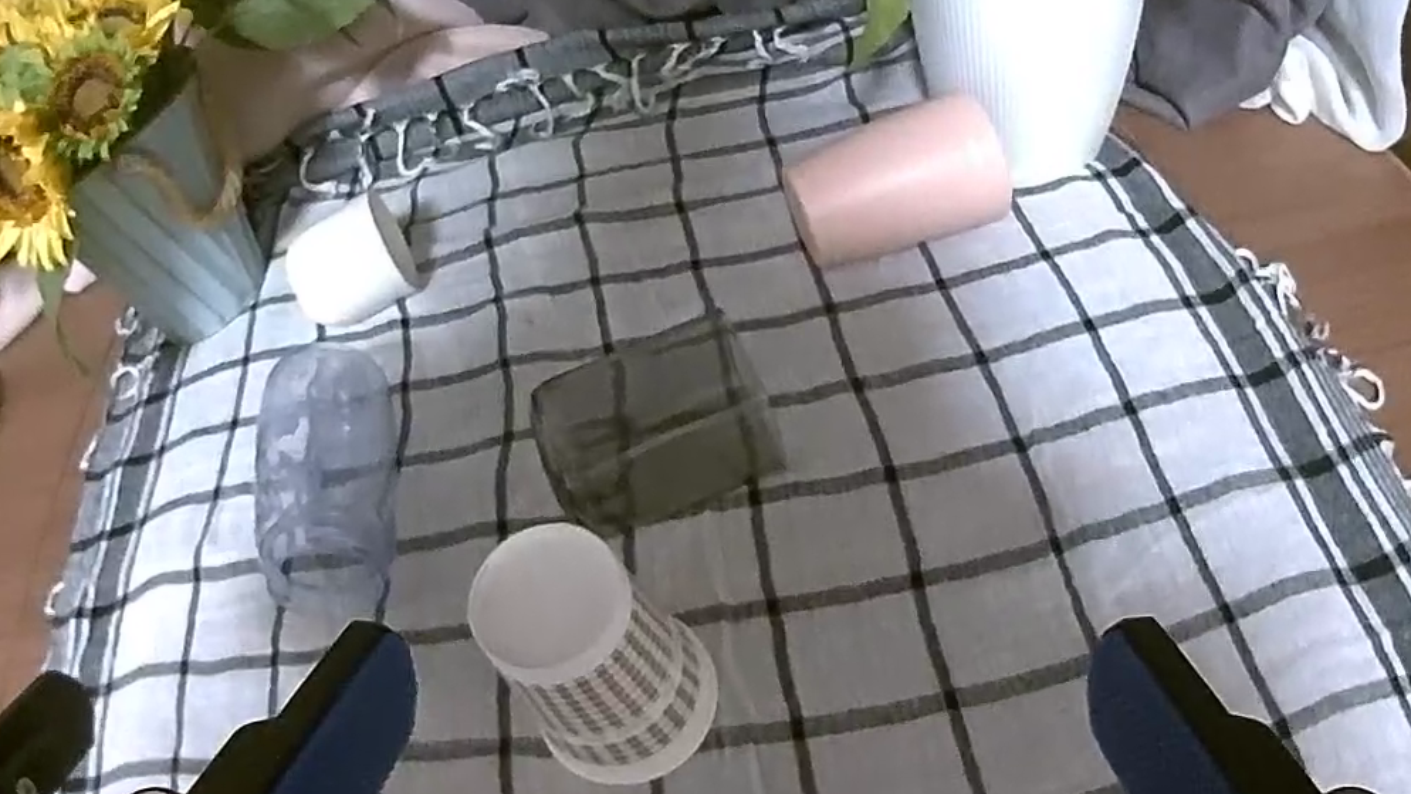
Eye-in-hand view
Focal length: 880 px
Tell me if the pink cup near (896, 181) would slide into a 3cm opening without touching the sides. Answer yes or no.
No.
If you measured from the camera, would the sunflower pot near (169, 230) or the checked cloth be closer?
The checked cloth.
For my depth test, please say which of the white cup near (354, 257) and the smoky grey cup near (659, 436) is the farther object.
The white cup.
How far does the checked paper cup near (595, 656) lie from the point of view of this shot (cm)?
24.9cm.
